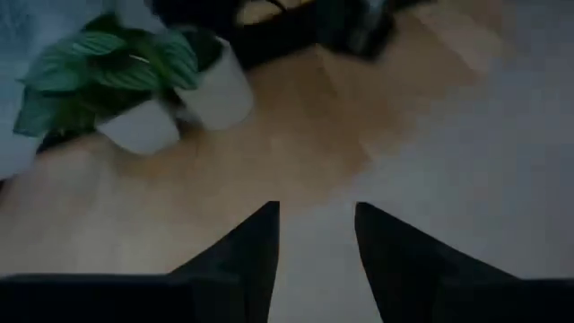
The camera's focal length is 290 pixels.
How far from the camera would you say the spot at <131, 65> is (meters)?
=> 0.264
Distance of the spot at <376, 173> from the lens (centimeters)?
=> 25.9
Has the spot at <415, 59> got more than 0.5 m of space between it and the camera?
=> No
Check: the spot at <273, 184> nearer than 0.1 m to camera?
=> No
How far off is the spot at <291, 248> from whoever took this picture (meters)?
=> 0.242
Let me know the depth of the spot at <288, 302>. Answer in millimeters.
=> 220
